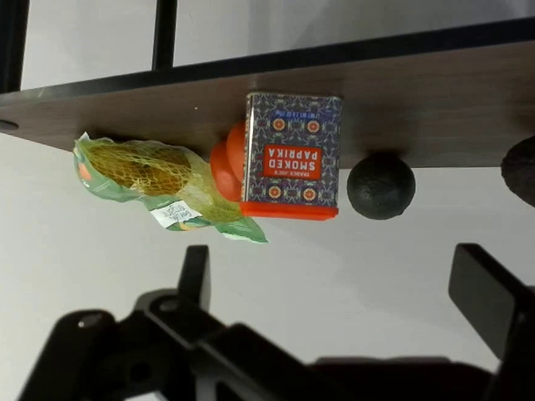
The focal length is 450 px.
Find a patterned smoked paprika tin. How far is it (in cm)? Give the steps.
Location: (292, 130)
Opposite edges: (288, 217), (296, 95)
Apparent size = √((296 - 288)² + (217 - 95)²) = 122 px
Actual size ≈ 7.9 cm
Depth = focal length × actual size / apparent size = 450 × 7.9 / 122 = 29.1 cm
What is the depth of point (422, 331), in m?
0.602
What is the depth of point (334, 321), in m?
0.652
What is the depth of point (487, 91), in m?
0.264
